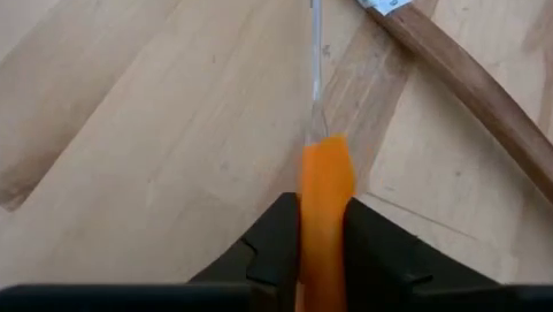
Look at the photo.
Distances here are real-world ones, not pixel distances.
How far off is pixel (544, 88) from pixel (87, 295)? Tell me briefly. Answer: Around 116 mm, point to point.
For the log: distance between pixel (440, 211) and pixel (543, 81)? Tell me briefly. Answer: Roughly 49 mm.
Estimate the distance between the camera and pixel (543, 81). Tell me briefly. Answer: Somewhere near 100 mm.
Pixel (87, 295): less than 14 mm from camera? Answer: no
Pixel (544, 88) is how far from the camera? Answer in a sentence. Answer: It's about 100 mm away.
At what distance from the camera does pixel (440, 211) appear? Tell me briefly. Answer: Depth: 89 mm.
